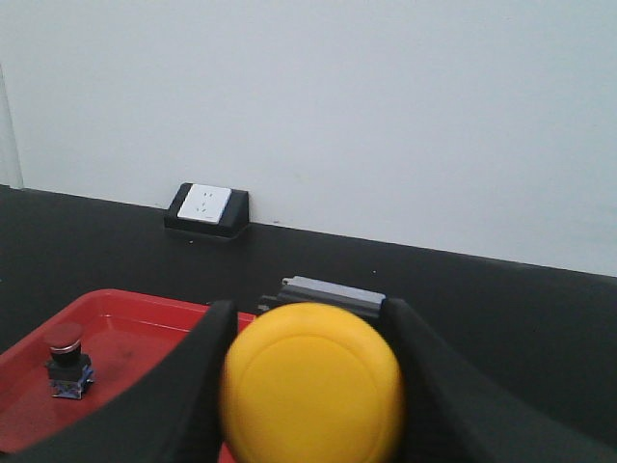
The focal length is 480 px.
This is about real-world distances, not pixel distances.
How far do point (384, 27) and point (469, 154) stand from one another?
10.22 inches

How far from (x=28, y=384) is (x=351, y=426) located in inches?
22.35

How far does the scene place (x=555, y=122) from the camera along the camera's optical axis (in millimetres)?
778

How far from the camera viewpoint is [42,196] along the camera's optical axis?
1.085m

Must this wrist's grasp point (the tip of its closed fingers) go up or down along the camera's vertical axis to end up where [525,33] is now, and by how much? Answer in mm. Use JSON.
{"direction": "up", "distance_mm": 313}

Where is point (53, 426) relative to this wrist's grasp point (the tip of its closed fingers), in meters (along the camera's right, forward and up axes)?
(-0.255, 0.364, -0.182)

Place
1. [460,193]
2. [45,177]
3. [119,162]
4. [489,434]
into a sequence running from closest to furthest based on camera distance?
[489,434]
[460,193]
[119,162]
[45,177]

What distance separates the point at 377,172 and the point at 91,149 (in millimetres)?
622

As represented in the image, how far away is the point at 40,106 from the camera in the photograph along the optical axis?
1.036 metres

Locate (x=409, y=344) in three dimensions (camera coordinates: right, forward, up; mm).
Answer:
(20, 94, -25)

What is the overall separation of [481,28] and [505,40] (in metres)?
0.042

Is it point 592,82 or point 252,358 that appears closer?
point 252,358

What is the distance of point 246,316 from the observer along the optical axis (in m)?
0.620

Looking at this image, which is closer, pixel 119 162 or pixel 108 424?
pixel 108 424

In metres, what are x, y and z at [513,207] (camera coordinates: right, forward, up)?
(0.363, 0.848, 0.015)

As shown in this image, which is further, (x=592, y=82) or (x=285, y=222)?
(x=285, y=222)

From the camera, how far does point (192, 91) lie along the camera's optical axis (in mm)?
926

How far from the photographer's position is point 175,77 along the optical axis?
924mm

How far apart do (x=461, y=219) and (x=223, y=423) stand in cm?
83.9

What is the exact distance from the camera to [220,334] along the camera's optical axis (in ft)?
0.321

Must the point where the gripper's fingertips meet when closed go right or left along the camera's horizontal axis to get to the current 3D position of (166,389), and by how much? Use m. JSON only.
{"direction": "left", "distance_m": 0.023}

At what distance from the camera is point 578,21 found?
722mm

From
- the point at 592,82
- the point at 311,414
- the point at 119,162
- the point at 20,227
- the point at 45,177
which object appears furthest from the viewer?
the point at 45,177

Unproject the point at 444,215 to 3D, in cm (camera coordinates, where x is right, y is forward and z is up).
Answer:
(25.4, 88.5, 0.1)

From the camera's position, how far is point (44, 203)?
1.049 m

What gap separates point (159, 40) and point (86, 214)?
386 mm

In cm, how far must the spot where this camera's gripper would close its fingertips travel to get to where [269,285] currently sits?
65.0
